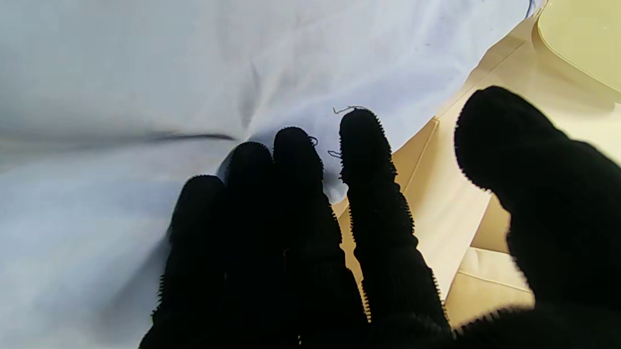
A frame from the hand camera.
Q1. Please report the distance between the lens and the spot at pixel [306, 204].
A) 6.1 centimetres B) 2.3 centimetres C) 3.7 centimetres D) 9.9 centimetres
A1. D

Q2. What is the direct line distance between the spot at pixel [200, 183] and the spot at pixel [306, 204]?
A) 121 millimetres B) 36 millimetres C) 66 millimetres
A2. B

